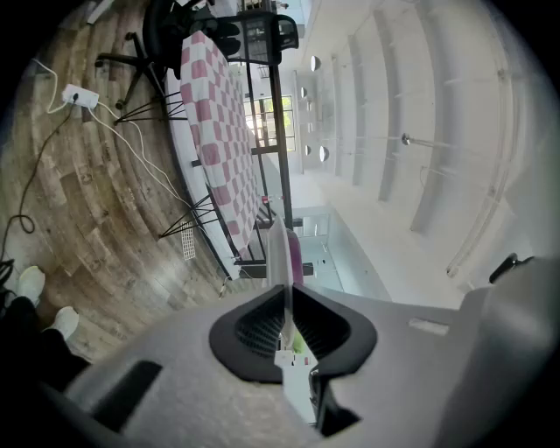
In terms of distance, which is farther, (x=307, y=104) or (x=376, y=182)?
(x=307, y=104)

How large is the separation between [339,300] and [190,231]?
1.561 m

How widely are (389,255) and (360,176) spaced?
3.068m

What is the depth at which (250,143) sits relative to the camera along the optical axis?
1.072 metres

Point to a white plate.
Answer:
(276,248)

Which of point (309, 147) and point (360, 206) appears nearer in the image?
point (360, 206)

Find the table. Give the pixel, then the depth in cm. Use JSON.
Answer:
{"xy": [215, 141], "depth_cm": 47.6}

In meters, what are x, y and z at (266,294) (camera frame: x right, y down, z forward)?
(-0.012, 0.053, 0.090)

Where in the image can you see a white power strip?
(79, 94)

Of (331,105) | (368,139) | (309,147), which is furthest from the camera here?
(309,147)

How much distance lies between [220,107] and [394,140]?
4268 mm

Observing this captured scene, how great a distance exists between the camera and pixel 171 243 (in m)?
1.001

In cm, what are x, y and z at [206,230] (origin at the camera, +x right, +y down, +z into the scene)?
(-87.7, 8.4, 137.9)

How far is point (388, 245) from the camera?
2698mm

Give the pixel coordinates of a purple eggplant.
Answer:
[297, 256]

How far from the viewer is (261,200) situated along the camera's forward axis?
128.9cm

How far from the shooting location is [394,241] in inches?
106.10

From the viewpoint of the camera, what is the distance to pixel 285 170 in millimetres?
1211

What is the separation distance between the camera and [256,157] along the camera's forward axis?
47.08 inches

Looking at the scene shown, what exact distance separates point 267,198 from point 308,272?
1.572 m

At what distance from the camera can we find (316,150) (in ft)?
20.581

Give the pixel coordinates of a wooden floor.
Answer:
[88, 228]
